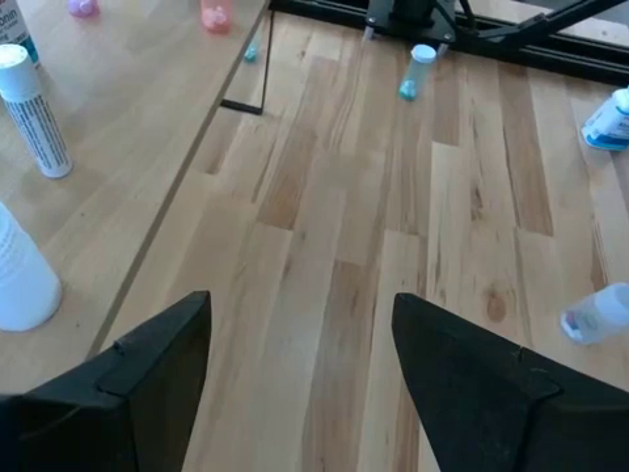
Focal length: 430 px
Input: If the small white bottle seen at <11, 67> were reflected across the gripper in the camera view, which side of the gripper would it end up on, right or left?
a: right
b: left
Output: a
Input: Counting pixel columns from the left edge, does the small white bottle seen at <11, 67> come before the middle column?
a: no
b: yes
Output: b
